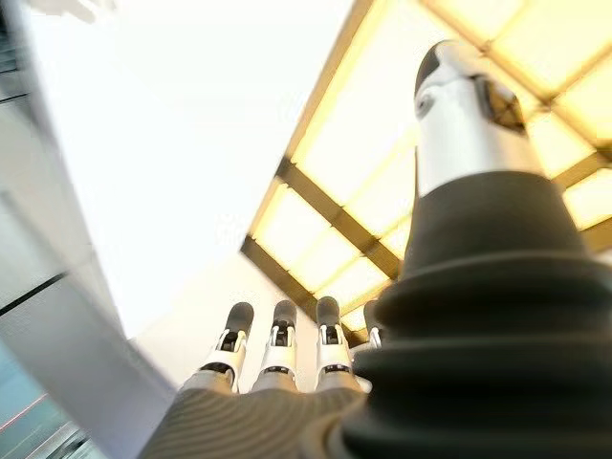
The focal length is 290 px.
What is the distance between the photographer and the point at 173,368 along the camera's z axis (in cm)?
95.5
